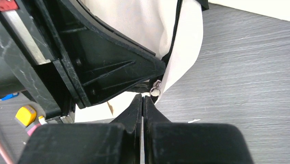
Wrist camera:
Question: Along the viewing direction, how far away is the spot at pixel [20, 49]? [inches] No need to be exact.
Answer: 3 inches

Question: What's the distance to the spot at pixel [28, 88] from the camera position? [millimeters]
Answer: 95 millimeters

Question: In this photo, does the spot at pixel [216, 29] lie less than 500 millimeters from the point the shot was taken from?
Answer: yes

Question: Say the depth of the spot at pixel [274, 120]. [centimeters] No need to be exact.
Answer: 28 centimeters

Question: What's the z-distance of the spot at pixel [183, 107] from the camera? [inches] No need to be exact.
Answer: 12 inches

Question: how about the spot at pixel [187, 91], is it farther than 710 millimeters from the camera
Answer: no

